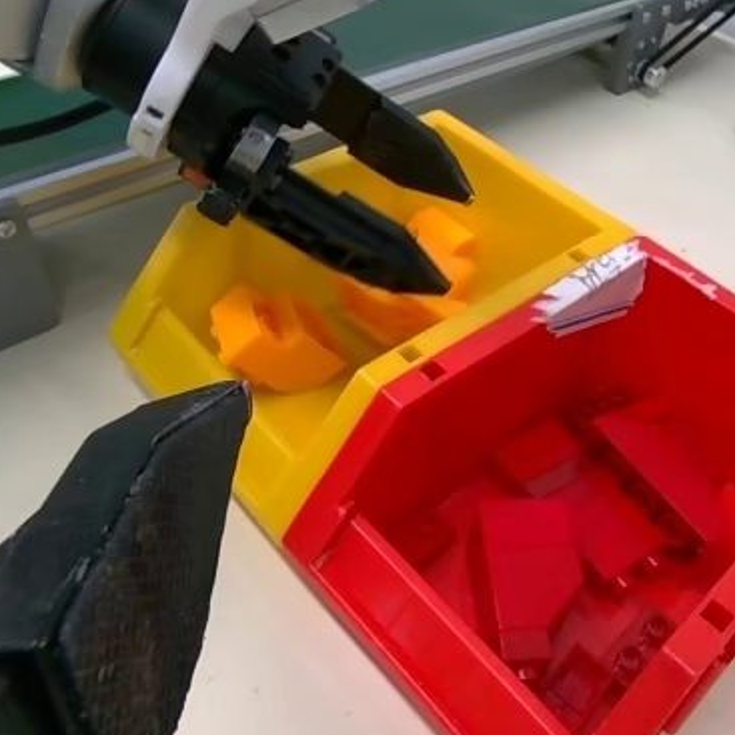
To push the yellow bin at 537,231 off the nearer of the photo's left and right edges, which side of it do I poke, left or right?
Left.

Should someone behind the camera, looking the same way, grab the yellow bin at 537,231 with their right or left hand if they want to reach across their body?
Left.

